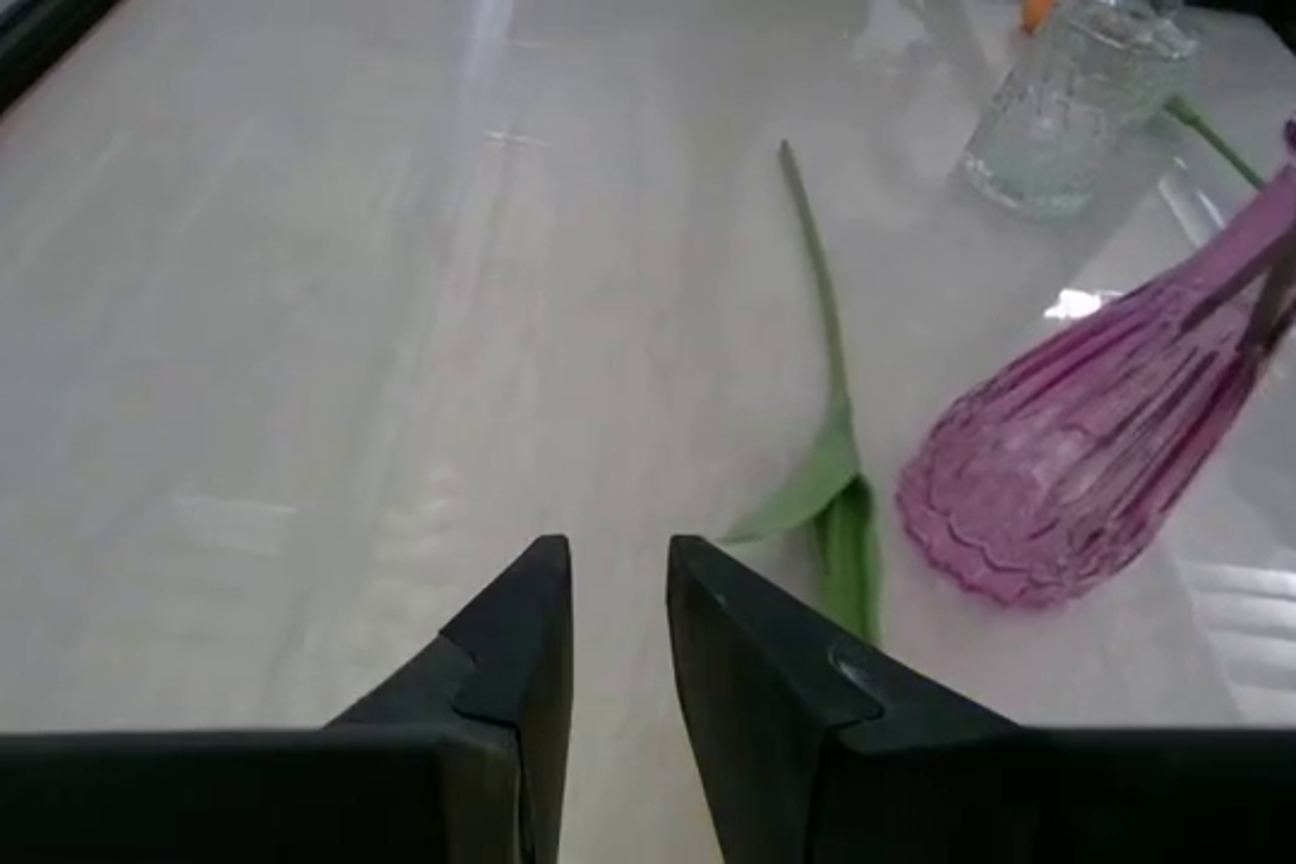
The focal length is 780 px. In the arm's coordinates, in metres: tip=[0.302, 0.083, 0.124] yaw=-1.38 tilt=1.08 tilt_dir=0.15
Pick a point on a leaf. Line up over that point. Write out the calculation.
Leaf: at (822, 481)
Where the gripper would land: (549, 830)
Error right in the picture ≈ 0.082 m
Error up in the picture ≈ 0.093 m
Picture right, in the arm's axes = (cos(yaw), sin(yaw)) = (cos(-1.38), sin(-1.38)) = (0.190, -0.982)
Picture up, in the arm's axes = (-sin(yaw), cos(yaw)) = (0.982, 0.190)
Move = error right × picture right + error up × picture up = 0.082 × (0.190, -0.982) + 0.093 × (0.982, 0.190) = (0.107, -0.063) m
Goal = tip + move = (0.302, 0.083) + (0.107, -0.063) = (0.409, 0.020) m
Distance to move = √(0.107² + (-0.063)²) = 0.124 m
Already lined up (within 0.02 m)? 0.124 ≥ 0.02, so no
